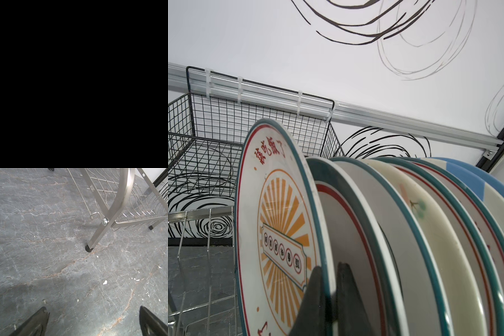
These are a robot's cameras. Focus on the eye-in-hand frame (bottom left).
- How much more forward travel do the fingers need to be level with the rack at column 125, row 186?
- 6.9 centimeters
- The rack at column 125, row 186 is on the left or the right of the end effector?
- Right
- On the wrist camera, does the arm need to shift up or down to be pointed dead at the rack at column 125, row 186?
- Up
